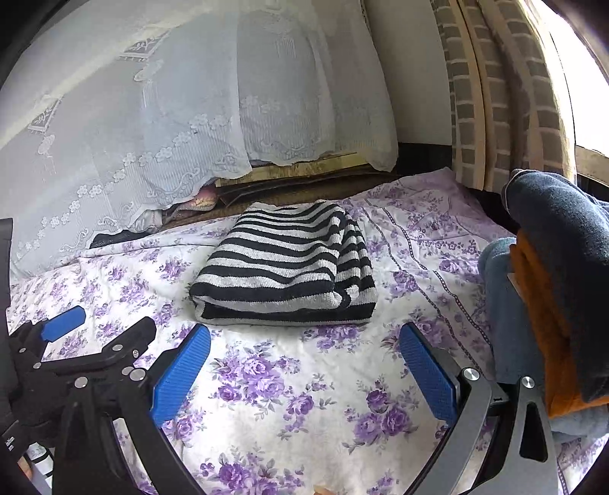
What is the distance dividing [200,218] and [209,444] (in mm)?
542

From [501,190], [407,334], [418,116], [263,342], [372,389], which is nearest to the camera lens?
[407,334]

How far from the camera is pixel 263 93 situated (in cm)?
46.5

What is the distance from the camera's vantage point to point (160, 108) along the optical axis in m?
0.418

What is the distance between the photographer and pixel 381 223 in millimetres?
354

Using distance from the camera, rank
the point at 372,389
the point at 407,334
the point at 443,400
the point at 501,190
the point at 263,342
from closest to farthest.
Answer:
1. the point at 443,400
2. the point at 407,334
3. the point at 372,389
4. the point at 263,342
5. the point at 501,190

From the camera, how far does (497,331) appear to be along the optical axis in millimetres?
155

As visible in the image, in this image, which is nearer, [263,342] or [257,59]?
[263,342]

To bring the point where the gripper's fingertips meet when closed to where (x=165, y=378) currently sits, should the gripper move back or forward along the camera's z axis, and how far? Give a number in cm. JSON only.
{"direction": "back", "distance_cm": 6.4}

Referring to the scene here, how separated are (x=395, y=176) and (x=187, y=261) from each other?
0.607 metres

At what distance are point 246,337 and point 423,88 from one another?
73.0 centimetres

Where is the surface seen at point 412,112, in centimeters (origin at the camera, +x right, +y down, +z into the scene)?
(31.7, -44.4, 55.4)

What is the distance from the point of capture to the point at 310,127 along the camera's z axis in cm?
53.6

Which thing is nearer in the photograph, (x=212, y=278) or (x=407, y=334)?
(x=407, y=334)

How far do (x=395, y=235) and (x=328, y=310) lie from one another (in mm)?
183

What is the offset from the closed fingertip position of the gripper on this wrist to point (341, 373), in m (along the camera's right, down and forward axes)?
(0.028, 0.058, 0.048)

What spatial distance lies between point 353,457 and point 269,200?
569 mm

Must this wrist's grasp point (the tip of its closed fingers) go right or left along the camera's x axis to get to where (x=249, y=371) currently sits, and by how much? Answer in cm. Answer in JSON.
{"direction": "left", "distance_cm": 5.2}

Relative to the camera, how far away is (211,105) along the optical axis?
0.443m

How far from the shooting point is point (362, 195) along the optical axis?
1.580 ft

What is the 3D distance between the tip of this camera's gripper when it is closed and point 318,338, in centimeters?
9.7

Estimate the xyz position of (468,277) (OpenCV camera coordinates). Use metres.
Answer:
(0.210, 0.023, 0.254)

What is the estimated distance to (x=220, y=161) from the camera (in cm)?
50.2

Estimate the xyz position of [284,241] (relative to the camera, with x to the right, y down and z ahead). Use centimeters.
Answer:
(-2.9, -2.2, 29.9)

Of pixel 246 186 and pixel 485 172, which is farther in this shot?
pixel 246 186

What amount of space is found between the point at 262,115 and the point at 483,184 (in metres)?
0.504

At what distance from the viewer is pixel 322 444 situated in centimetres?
12.4
